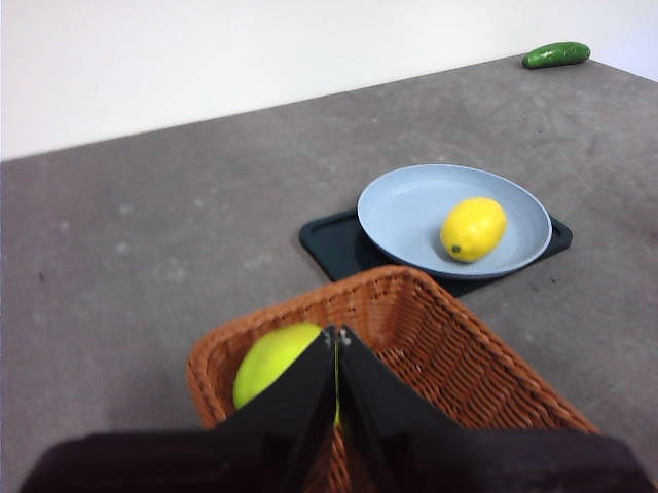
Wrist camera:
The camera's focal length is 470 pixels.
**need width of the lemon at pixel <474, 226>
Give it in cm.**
7.4 centimetres

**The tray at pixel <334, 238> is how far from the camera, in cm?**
51.0 centimetres

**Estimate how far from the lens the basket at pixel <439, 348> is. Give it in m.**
0.355 metres

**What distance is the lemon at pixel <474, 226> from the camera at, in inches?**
17.7 inches

